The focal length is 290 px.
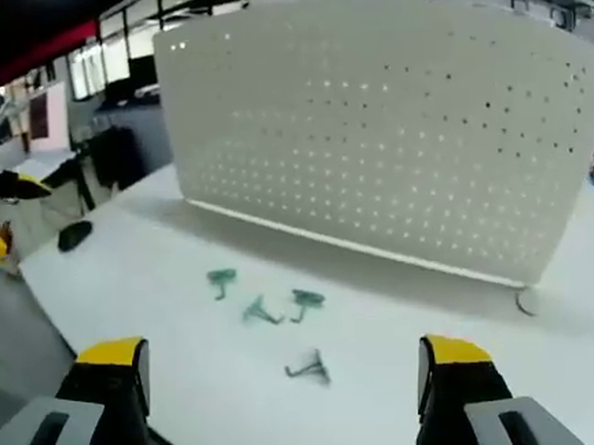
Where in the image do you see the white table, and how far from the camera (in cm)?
[409,415], 23.8 cm

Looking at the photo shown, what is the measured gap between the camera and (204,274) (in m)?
0.434

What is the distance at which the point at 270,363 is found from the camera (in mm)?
307

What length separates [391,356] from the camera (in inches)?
11.99

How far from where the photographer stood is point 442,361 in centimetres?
7.6

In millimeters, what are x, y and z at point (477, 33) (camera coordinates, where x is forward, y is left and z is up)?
(226, -206, 205)

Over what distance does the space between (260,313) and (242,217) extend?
9.29 inches

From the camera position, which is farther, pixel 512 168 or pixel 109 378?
pixel 512 168

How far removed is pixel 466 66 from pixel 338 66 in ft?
0.525

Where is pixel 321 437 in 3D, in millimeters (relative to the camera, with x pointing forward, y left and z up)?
(230, -26, -213)

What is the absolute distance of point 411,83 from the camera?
0.977 ft

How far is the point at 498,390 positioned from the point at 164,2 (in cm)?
505.2

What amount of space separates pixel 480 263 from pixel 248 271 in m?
0.358

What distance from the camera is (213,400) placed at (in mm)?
265

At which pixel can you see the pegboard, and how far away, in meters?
[388,127], 0.342 meters

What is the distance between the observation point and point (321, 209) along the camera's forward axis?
1.516 ft

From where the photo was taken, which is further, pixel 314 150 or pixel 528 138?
pixel 314 150

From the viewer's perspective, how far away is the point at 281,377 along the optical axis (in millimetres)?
292

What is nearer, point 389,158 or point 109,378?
point 109,378
